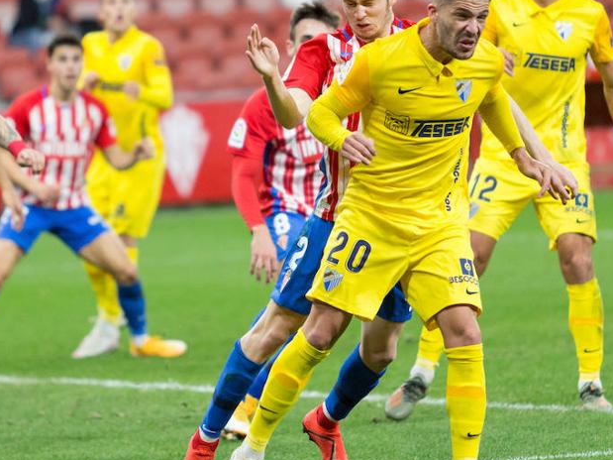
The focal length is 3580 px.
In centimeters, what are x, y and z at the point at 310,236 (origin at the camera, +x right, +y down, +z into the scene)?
(1, 2, 1338)

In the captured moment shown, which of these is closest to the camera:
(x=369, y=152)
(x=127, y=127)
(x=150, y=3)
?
(x=369, y=152)

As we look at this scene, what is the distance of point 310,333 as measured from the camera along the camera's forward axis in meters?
12.8

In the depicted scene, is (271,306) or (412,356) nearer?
(271,306)

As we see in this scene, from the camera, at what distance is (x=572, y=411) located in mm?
16898

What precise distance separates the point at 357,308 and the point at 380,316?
1080 millimetres

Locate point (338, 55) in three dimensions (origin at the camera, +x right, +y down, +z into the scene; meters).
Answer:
(0.12, -0.68, 13.82)

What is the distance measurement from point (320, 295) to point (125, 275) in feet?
33.9

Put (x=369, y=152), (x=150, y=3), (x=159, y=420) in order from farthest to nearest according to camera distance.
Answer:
(x=150, y=3) → (x=159, y=420) → (x=369, y=152)

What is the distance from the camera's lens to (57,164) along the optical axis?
23518 mm

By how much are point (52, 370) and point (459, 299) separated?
1009 cm

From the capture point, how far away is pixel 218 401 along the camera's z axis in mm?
13209

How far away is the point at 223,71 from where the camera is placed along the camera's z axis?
165 feet

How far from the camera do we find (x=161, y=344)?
2348 cm

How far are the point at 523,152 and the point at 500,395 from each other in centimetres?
486

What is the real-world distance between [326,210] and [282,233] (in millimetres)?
4332

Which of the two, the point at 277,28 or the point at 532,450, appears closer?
the point at 532,450

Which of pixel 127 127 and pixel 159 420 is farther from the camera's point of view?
pixel 127 127

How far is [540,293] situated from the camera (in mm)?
27452

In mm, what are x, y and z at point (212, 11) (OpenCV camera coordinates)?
(-1386, -3219, 52663)

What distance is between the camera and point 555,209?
18010 mm

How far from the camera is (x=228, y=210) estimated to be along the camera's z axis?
46178mm

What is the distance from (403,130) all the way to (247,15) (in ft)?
131
